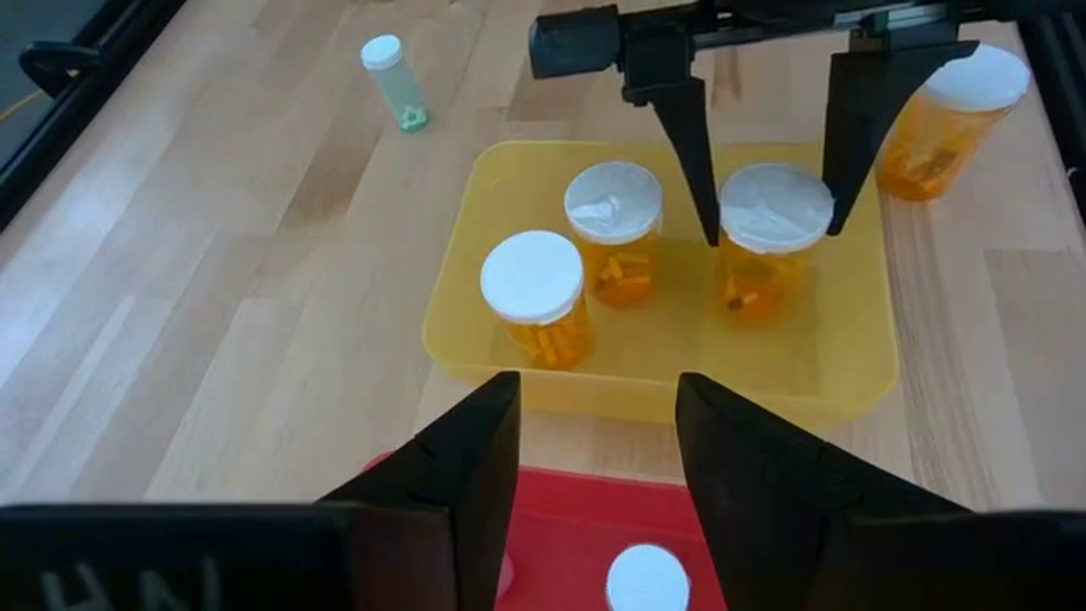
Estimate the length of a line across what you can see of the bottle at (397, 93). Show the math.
Physical size ≈ 6.5 cm
Edge pixels: (376, 37), (412, 131)
Size in pixels = √((412 − 376)² + (131 − 37)²) = 101 px
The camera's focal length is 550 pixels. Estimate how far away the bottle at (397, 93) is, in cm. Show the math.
Depth = focal length × physical size ÷ size in pixels = 550 × 6.5 ÷ 101 = 35.4 cm
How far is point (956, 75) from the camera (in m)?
0.255
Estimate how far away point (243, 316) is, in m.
0.345
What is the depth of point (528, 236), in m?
0.250
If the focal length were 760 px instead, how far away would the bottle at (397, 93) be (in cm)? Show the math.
Depth = focal length × physical size ÷ size in pixels = 760 × 6.5 ÷ 101 = 48.9 cm
